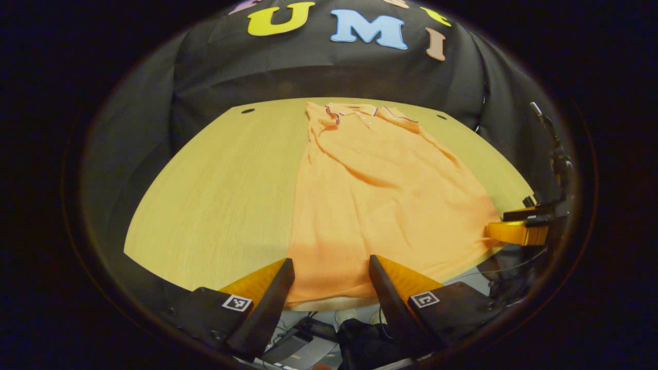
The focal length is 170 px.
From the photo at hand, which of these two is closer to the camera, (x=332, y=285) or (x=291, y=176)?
(x=332, y=285)

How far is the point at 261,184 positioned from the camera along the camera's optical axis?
0.783 feet

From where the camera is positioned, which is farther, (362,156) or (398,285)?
(362,156)

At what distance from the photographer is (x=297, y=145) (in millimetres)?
321

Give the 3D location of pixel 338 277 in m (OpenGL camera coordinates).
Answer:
(0.010, -0.099, -0.139)

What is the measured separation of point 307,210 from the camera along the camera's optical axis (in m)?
0.202

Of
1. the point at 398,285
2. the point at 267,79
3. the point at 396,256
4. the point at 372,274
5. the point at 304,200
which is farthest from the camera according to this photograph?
the point at 267,79

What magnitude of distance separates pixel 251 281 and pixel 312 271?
69 mm

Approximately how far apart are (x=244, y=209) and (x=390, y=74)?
2.824 ft

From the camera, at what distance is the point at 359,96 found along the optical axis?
67.9 centimetres

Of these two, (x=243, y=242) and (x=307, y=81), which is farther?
(x=307, y=81)

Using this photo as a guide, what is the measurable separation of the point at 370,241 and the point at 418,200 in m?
0.104

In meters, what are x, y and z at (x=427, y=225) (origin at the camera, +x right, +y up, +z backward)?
(0.129, -0.054, -0.181)

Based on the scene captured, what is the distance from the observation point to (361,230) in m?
0.179

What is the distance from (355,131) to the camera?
1.212ft

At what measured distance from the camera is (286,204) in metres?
0.210

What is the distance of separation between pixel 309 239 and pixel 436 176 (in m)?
0.245

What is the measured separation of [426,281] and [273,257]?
0.485 ft

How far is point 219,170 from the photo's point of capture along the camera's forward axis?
0.264m

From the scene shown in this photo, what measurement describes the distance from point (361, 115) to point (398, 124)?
11.8 centimetres

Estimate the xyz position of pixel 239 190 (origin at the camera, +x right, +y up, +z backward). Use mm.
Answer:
(-139, -3, -228)

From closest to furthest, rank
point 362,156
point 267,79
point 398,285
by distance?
point 398,285
point 362,156
point 267,79

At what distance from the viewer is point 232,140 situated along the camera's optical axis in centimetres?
35.2
